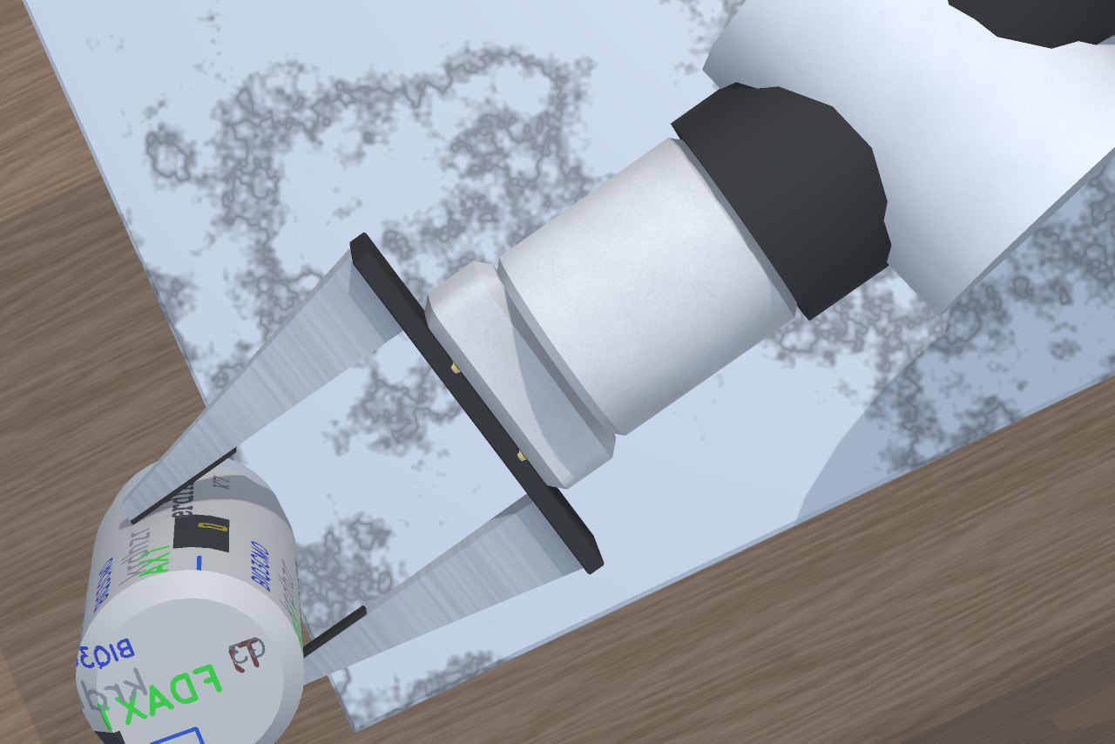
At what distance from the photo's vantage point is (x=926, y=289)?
0.71 m

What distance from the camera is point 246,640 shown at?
0.69 metres

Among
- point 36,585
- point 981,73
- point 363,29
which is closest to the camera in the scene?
point 981,73

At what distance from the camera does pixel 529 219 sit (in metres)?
1.11

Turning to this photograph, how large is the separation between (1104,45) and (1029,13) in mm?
31

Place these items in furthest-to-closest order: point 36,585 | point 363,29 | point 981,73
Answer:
point 36,585, point 363,29, point 981,73

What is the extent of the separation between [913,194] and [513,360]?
12.5cm

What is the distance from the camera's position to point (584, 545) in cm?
73.8

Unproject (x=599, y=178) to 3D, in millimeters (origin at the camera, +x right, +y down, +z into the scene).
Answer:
(19, -87, 1106)

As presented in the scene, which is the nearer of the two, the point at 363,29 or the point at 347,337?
the point at 347,337

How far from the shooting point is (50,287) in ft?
5.70

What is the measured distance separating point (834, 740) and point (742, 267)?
1.02 meters

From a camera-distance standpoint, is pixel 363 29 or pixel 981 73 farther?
pixel 363 29

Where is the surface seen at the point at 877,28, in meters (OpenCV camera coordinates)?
(0.088, -0.095, 0.677)

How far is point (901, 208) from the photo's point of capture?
0.69m

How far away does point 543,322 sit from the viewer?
27.52 inches

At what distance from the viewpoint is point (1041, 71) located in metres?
0.68

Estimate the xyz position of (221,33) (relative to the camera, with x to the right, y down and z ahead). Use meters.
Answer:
(-0.154, -0.155, 1.124)

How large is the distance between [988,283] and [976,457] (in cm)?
60.9

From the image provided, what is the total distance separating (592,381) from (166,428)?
3.483 feet

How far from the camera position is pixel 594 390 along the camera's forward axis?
70.2 centimetres

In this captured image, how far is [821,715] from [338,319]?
102.1cm

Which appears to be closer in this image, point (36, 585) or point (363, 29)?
point (363, 29)
